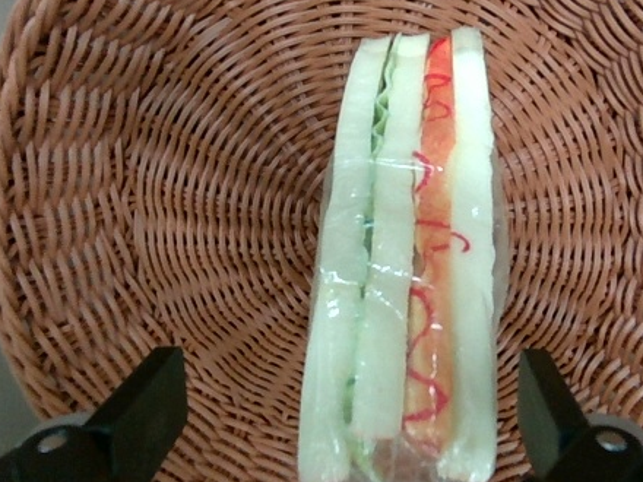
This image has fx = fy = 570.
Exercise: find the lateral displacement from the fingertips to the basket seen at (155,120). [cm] Laterally, the basket lies away from the gripper tips by 9.2 centimeters to the left.
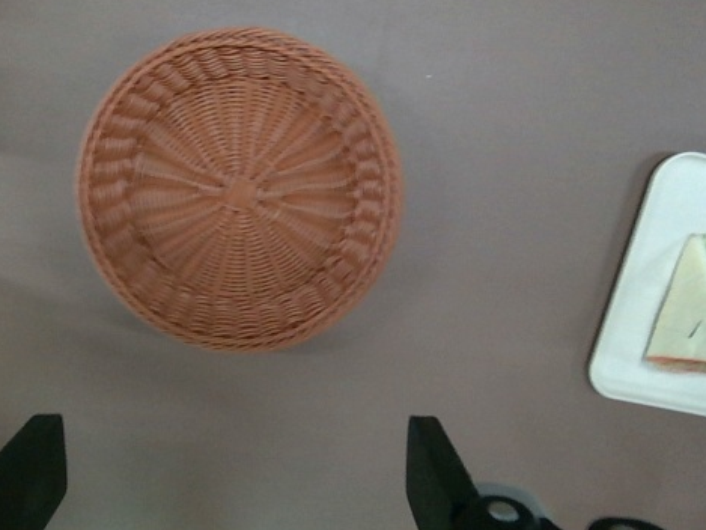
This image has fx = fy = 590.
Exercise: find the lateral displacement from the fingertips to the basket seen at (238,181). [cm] Laterally, the basket lies away from the gripper tips by 2.9 centimeters to the left.
